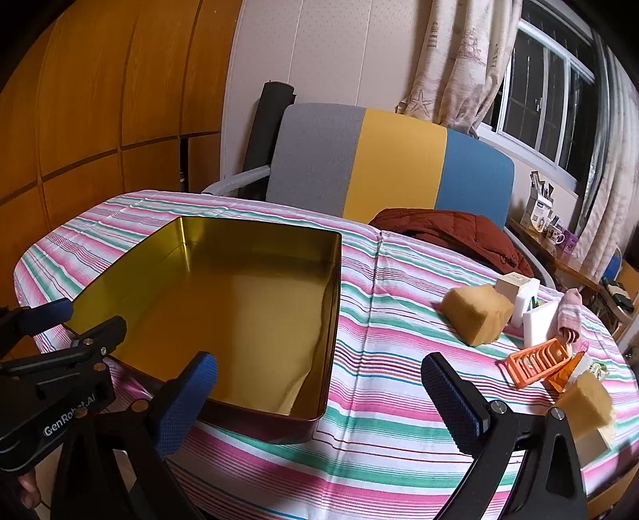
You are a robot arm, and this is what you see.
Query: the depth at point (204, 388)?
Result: 3.7 inches
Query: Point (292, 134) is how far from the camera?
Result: 38.2 inches
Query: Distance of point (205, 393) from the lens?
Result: 3.7 inches
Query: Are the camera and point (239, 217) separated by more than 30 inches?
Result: no
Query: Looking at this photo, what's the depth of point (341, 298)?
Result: 12.2 inches
